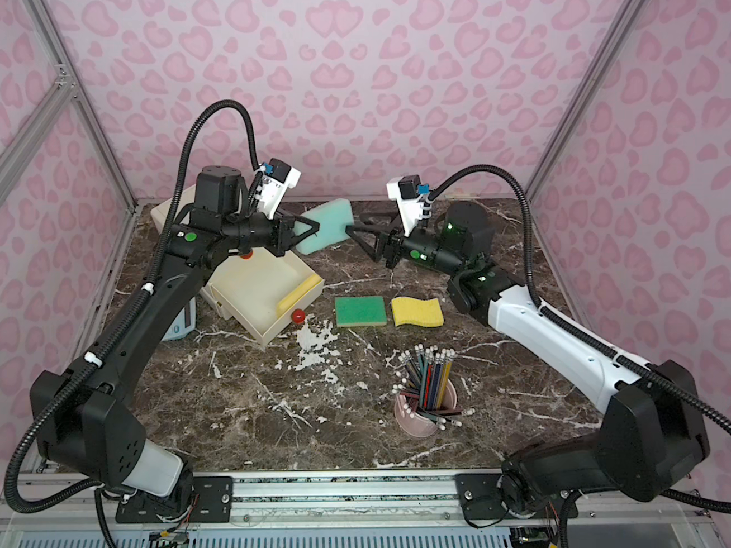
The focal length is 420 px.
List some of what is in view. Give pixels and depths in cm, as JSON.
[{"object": "bundle of coloured pencils", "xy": [422, 375], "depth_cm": 77.7}, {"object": "pink pencil cup", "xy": [412, 425], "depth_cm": 82.5}]
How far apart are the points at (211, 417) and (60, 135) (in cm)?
70.9
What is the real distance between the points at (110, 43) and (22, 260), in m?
0.497
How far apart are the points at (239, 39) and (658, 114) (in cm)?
87.2
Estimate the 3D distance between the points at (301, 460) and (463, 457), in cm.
30.8
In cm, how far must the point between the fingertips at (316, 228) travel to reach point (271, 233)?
10.3
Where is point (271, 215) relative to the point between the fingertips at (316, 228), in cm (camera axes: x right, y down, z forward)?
-7.3, -2.0, -7.7
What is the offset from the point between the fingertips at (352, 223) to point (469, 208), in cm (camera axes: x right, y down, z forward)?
15.9, -1.8, -12.7
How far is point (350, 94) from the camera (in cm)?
102.2
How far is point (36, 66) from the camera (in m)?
0.873
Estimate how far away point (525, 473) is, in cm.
63.6
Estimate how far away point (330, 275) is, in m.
1.071
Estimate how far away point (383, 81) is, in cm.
99.8
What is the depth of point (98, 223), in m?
1.119
